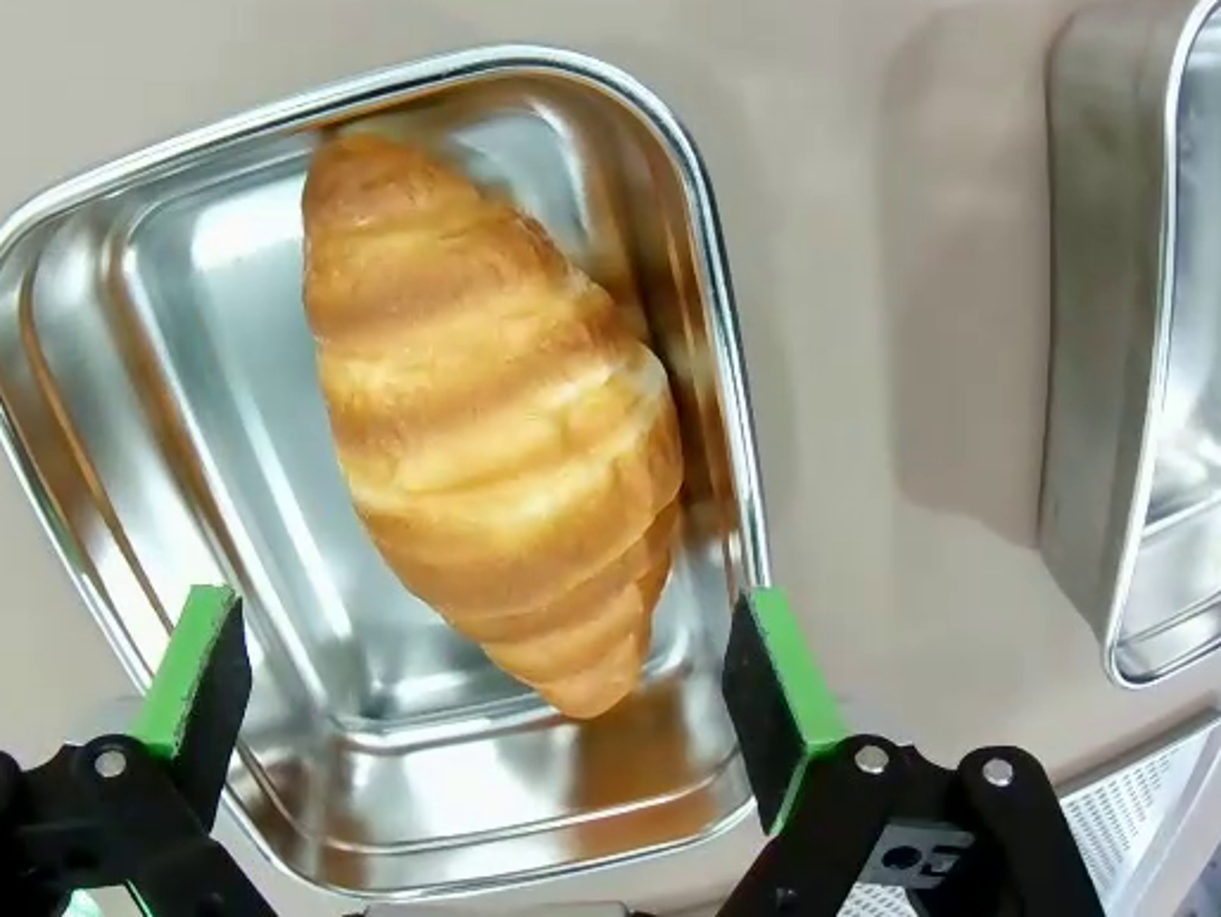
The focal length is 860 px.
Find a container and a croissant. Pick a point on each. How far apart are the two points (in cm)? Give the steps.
Container: pixel (81, 350), depth ≈ 16.1 cm
Croissant: pixel (485, 421), depth ≈ 15.3 cm
Difference across the image ≈ 8.3 cm
Depth difference = 16.1 − 15.3 = 0.8 cm
Total distance = √(difference across the image² + depth difference²) = √(8.3² + 0.8²) = 8.3 cm
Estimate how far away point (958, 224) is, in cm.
18.6
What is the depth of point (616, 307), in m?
0.169
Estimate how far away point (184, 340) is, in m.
0.187
